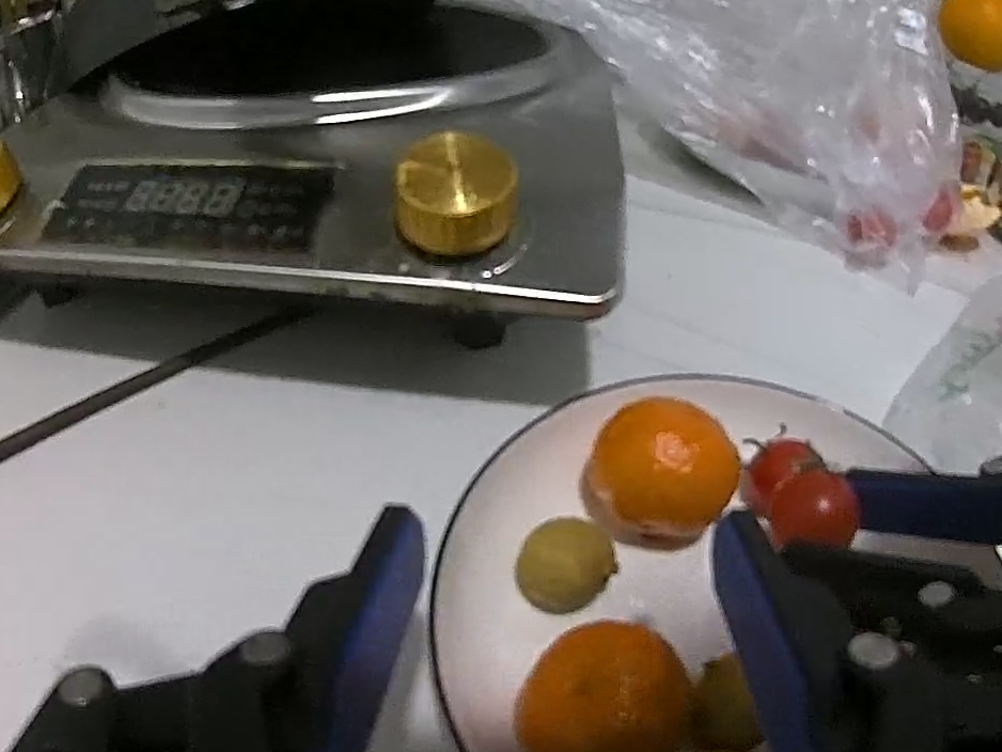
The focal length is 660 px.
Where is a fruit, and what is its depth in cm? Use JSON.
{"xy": [563, 568], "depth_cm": 16.6}
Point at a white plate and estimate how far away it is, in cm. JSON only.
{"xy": [486, 631], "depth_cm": 15.7}
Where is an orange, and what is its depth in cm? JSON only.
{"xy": [605, 704], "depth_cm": 12.5}
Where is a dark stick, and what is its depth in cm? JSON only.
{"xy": [219, 347], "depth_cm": 25.2}
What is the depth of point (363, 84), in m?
0.256
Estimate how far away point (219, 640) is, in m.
0.160
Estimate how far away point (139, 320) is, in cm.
25.8
